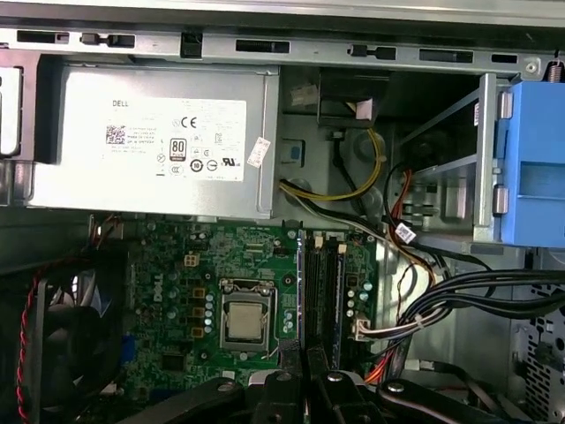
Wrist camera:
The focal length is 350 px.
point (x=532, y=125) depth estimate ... 169 millimeters.
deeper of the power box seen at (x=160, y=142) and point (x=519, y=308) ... Point (x=519, y=308).
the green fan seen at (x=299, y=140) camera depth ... No green fan in view.
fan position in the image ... (x=62, y=345)
